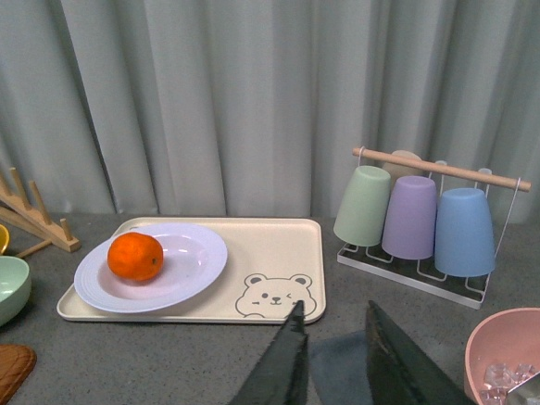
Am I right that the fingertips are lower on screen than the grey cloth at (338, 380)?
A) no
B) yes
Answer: A)
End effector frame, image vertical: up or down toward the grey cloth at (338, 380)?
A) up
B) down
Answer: B)
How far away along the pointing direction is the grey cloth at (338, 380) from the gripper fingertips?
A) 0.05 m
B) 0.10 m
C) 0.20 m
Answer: C)
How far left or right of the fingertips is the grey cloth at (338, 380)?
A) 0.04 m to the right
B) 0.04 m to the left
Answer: A)
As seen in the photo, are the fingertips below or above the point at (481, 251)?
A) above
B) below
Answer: B)
